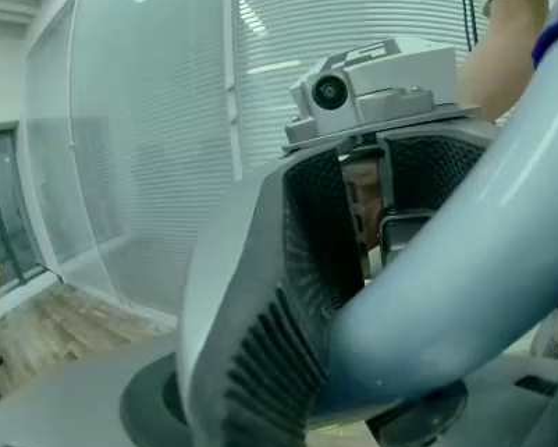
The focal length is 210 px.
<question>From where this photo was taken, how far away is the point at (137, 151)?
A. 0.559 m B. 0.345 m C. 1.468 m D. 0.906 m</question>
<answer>D. 0.906 m</answer>
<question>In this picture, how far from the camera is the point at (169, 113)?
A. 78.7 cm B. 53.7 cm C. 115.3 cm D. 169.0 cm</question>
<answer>A. 78.7 cm</answer>
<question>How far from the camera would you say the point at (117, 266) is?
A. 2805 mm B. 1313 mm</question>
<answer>B. 1313 mm</answer>
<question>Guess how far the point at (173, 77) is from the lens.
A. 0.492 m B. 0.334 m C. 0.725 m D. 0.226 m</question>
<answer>C. 0.725 m</answer>
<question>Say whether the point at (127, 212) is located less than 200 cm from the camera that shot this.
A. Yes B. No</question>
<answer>A. Yes</answer>
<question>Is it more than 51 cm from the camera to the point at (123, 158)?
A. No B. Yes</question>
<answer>B. Yes</answer>
